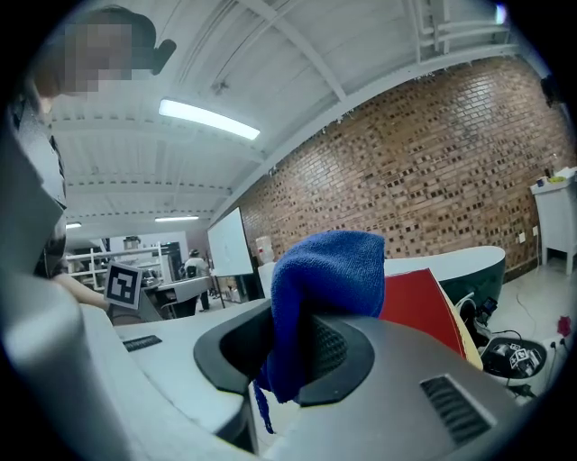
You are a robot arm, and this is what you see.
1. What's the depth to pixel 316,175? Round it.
about 2.0 m
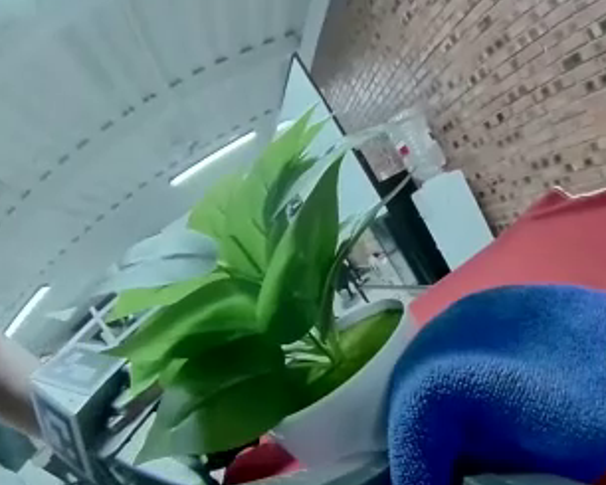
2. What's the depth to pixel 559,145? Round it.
about 1.2 m
